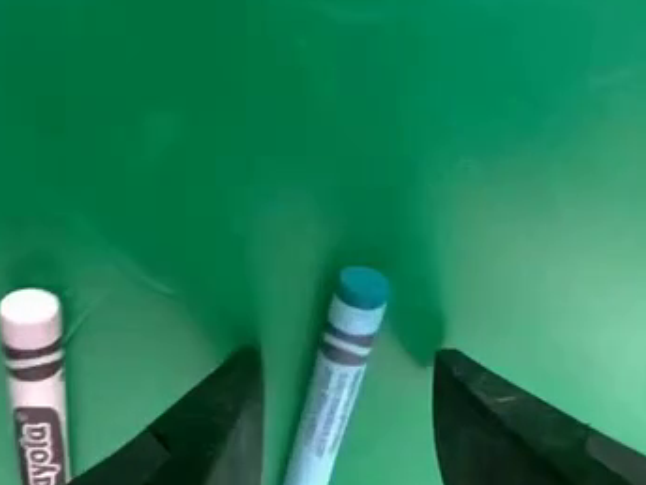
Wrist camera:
Q: Determine the lateral and vertical displacement of the end effector required to align it with the blue crayon in the tool frame.
A: left 0.7 centimetres and down 0.1 centimetres
